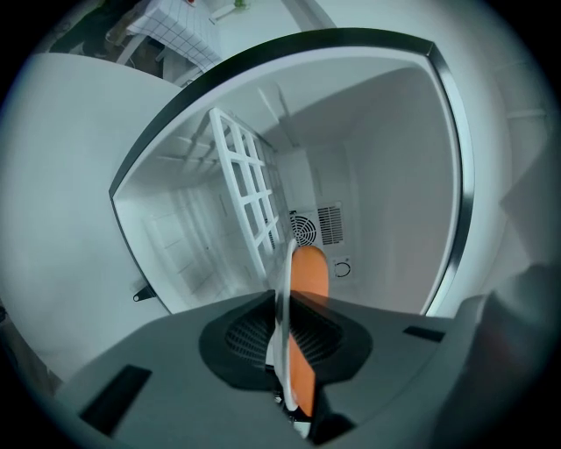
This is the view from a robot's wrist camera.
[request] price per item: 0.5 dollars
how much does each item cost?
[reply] each item costs 0.5 dollars.
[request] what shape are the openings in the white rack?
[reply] they're roughly rectangular, laid out in a grid.
[request] Where along the depth axis is the point seen at (308, 274), counting from the camera?
[reply] 133 millimeters
[request] So how far away from us is the surface at (363, 277) in this picture?
[reply] 264 millimeters
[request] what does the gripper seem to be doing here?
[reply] moving an item into or out of a compartment
[request] How far back is the surface at (198, 161) relative to the surface at (184, 118), as seen by the camera?
[reply] 90 millimeters
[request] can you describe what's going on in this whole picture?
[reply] a gripper is holding something thin with a white side and an orange side, in front of an open white compartment with a dark rim. inside there's a white grid-like rack and some round and slotted vents on the back wall. a table with a checked cloth shows up at the top left.
